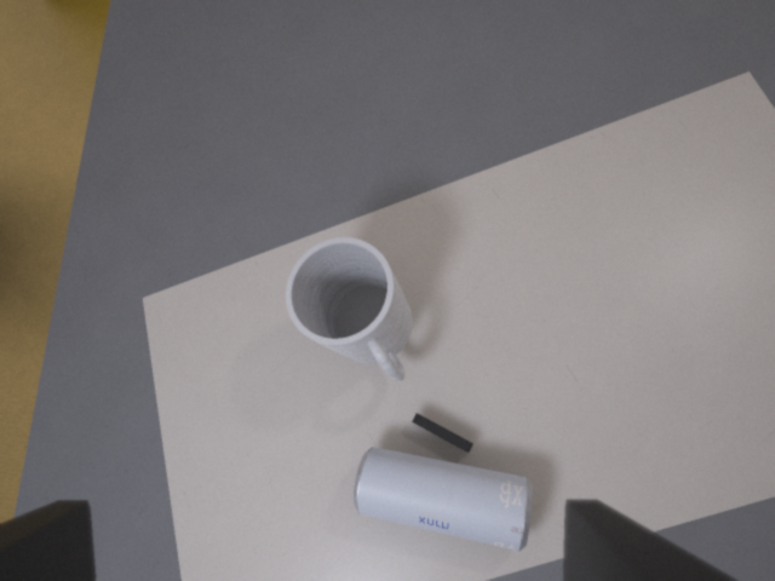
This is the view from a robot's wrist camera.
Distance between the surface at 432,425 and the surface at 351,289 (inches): 5.8
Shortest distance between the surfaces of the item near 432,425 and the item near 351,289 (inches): 1.3
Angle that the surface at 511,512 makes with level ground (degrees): 3
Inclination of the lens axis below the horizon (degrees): 69
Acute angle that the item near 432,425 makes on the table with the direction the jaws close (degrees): 29
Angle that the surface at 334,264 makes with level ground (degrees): 89
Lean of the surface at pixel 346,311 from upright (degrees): 89
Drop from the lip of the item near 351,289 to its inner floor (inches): 4.1
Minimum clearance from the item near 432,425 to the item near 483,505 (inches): 0.4
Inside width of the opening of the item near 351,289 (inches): 3.0
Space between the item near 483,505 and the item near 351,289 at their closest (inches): 2.3
